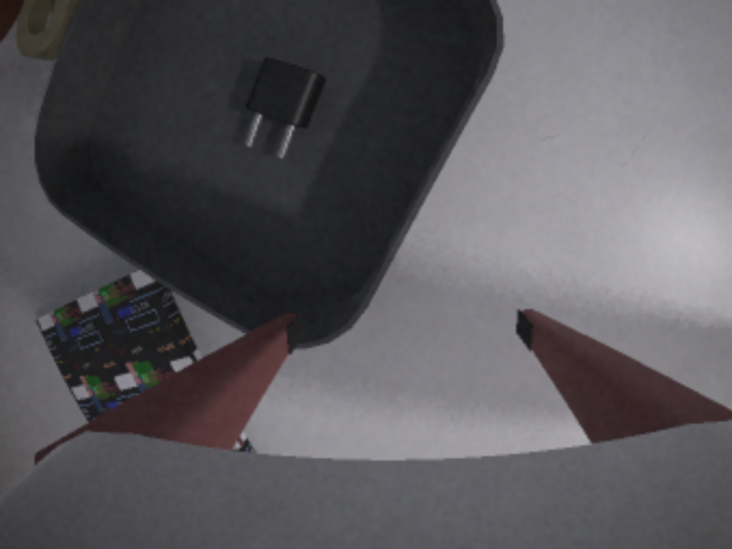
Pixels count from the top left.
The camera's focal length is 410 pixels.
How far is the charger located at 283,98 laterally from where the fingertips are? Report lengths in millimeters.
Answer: 59 millimeters to the left
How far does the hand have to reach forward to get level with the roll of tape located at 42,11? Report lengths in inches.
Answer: about 1.6 inches
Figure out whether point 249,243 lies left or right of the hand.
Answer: left
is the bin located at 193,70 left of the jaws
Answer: yes
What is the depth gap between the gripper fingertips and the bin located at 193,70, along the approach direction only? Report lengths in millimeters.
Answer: about 48 millimeters
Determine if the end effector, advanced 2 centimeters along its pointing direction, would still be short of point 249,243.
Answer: yes
